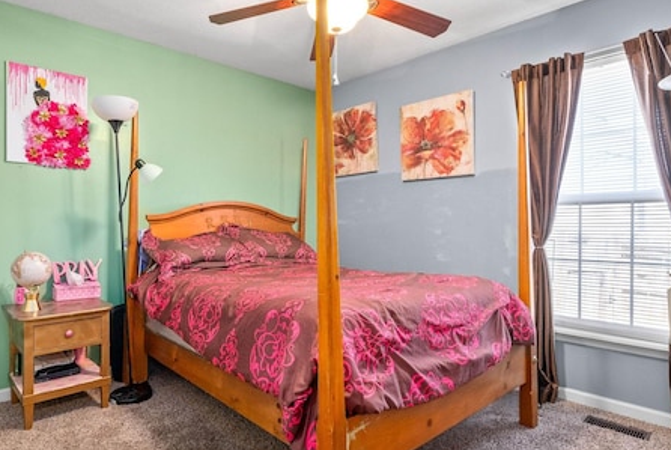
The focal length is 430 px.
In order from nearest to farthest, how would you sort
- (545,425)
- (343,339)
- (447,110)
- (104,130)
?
(343,339) → (545,425) → (104,130) → (447,110)

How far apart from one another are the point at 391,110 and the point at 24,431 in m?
3.43

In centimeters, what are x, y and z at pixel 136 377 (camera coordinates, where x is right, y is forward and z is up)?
(-132, 272, -100)

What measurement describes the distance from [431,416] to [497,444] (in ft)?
2.20

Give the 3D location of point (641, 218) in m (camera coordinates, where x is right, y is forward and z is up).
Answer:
(1.75, 2.68, 0.04)

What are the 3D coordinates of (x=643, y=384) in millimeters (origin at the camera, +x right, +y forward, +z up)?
(1706, 2595, -893)

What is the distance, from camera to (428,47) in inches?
135

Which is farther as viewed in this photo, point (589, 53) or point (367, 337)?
point (589, 53)

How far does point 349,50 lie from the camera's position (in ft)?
11.3

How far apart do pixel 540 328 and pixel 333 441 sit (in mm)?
1969

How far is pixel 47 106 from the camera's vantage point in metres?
2.62

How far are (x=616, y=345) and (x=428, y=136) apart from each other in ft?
6.20

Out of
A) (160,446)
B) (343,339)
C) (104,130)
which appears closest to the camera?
(343,339)

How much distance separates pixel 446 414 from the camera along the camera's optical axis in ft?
6.04

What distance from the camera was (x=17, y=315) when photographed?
7.04 ft

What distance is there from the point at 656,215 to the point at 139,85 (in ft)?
11.3

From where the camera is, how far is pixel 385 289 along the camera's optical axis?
2.06 metres

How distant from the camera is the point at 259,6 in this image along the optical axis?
6.31 feet

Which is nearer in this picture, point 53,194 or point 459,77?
point 53,194

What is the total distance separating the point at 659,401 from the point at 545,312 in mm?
686

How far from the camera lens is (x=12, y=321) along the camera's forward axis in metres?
2.29

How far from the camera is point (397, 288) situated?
210 centimetres

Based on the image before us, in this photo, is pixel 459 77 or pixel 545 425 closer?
pixel 545 425
